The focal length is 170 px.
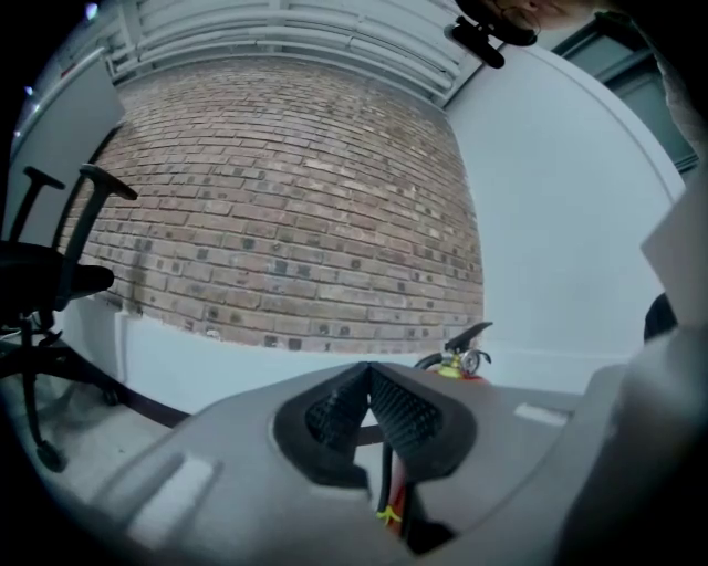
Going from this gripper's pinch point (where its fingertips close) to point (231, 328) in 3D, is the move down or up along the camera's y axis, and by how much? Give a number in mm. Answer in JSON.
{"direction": "down", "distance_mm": 92}

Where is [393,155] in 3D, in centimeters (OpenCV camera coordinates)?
(18.7, -65.1, 73.5)

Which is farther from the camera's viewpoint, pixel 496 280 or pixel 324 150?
pixel 496 280

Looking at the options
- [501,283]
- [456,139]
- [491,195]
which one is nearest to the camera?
[501,283]

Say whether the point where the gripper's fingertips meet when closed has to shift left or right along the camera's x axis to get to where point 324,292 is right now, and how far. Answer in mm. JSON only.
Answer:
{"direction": "left", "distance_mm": 113}

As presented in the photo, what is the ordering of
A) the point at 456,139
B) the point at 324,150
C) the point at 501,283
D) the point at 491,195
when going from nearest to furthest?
the point at 324,150
the point at 501,283
the point at 491,195
the point at 456,139

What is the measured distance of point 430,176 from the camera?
2.639 feet

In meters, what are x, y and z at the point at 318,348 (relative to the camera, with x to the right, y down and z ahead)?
(-0.123, 0.216, 0.497)

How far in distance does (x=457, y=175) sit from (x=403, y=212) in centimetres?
66.1

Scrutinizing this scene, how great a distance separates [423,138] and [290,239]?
1.094m

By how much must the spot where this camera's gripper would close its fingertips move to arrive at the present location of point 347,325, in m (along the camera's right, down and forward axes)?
(-0.038, 0.096, 0.430)

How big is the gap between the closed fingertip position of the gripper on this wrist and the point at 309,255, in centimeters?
47.2

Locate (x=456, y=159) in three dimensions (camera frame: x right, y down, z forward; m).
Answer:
(0.723, -0.885, 0.952)

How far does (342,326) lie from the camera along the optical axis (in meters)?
0.533

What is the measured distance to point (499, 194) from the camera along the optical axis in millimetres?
744

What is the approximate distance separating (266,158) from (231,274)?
0.471m

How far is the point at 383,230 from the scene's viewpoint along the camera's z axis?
64.0 centimetres

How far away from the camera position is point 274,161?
20.94 inches

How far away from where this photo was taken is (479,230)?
0.870 meters

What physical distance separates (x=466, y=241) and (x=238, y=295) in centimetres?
106.1

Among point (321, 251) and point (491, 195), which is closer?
point (321, 251)

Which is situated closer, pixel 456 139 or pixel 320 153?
pixel 320 153

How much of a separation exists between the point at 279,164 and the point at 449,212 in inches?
33.53

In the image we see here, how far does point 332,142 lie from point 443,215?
649mm

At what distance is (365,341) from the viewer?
1.809 ft

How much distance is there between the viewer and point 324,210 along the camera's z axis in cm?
57.1

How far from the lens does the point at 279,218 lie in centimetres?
51.4
